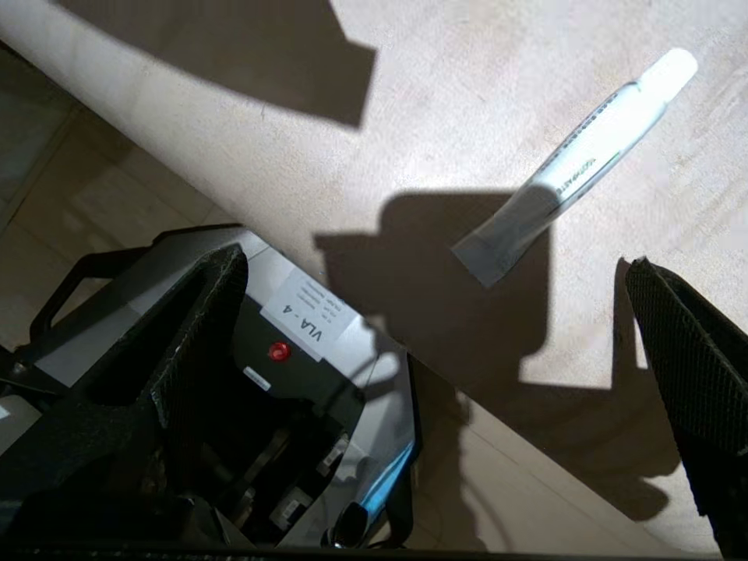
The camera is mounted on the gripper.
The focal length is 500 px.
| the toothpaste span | 0.075m |
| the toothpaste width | 0.013m |
